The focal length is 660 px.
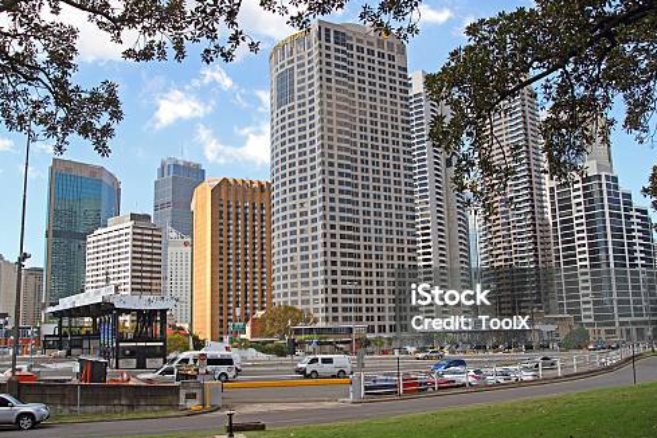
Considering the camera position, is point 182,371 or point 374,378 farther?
point 182,371

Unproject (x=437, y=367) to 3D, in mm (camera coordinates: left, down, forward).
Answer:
(-8260, 11271, 50074)

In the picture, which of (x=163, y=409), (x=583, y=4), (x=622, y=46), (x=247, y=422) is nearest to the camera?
(x=583, y=4)

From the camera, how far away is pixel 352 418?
2481 centimetres

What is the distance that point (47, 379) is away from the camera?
35821 millimetres

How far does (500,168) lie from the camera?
10.4 meters

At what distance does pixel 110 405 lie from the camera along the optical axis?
95.6ft

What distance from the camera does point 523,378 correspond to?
42.2 m

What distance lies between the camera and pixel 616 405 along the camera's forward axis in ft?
59.3

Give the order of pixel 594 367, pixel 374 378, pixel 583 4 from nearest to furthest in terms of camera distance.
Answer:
1. pixel 583 4
2. pixel 374 378
3. pixel 594 367

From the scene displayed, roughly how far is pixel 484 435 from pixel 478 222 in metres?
4.91

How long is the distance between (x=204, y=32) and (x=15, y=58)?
373 cm

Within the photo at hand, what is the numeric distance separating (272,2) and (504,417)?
44.3 ft

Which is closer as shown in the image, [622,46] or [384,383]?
[622,46]

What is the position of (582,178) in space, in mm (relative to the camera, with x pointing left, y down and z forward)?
(-4334, -701, 11264)

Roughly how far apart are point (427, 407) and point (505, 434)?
1434cm

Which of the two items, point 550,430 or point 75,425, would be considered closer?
point 550,430

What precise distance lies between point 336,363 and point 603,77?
134 ft

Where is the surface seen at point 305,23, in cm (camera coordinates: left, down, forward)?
(34, -294, 985)

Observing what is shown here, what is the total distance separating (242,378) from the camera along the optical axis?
48661 mm

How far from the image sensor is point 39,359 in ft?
249

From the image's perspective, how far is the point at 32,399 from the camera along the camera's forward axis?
28.7 m

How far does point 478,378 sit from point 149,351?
108 ft
